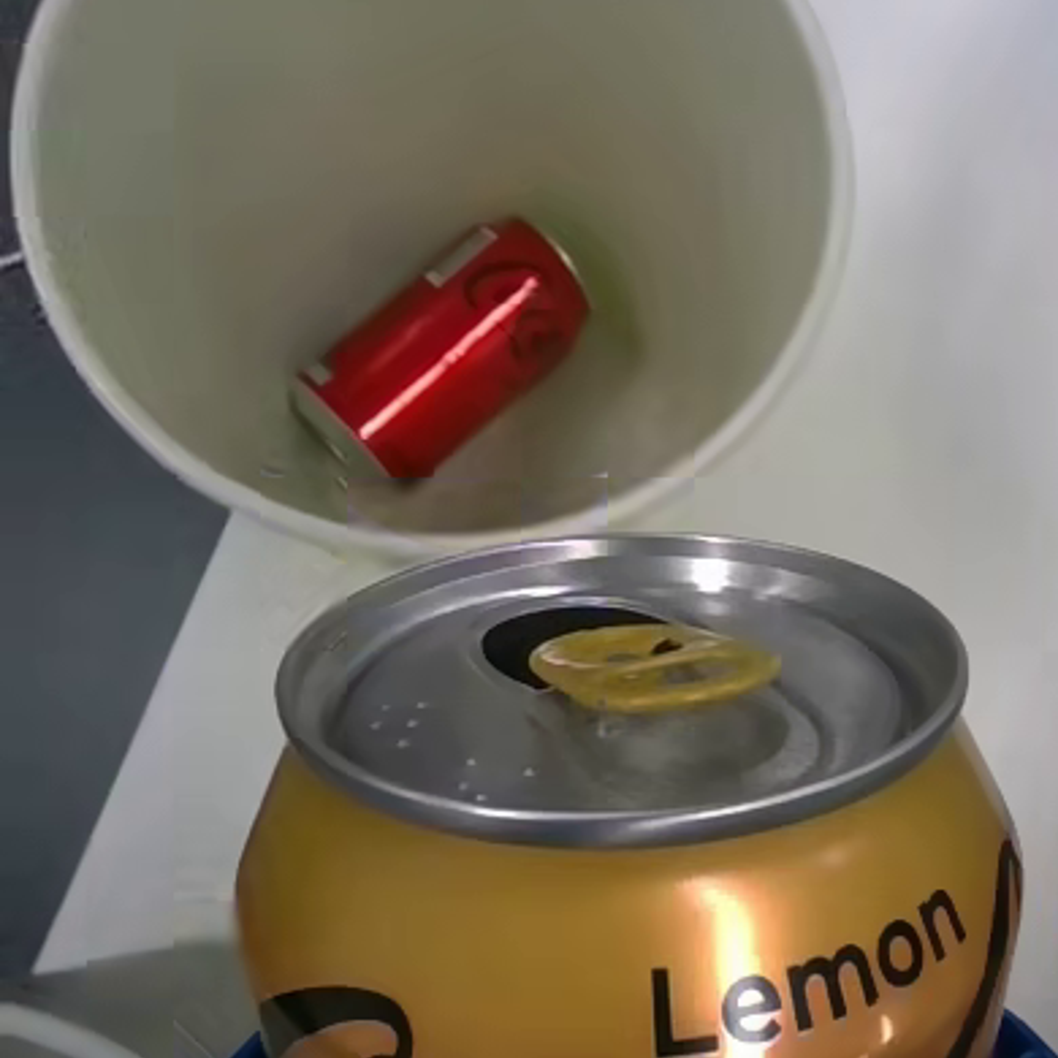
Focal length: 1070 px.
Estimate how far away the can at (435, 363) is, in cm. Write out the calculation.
True span ≈ 12.3 cm
Endpoints: (334, 448), (565, 255)
Span in pixels = √((565 − 334)² + (448 − 255)²) = 301 px
Depth = focal length × true span / span in pixels = 1070 × 12.3 / 301 = 43.7 cm
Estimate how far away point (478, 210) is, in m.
0.453
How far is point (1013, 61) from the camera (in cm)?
55.3
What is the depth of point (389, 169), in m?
0.422
